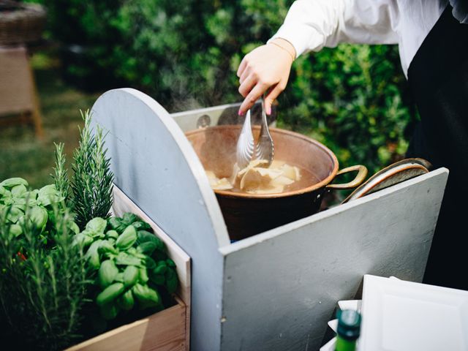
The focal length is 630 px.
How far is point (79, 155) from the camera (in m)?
1.307
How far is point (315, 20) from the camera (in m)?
1.564
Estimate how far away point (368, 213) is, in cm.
122.6
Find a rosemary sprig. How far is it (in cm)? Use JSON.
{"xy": [91, 175], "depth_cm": 130.0}
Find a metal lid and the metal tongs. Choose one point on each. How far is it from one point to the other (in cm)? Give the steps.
Metal lid: at (391, 176), depth ≈ 128.3 cm
Metal tongs: at (250, 145), depth ≈ 145.4 cm
Gap across the image ≈ 29.4 cm
Depth gap = 145.4 − 128.3 = 17.1 cm
Straight-line distance = √(gap across the image² + depth gap²) = √(29.4² + 17.1²) = 34.0 cm
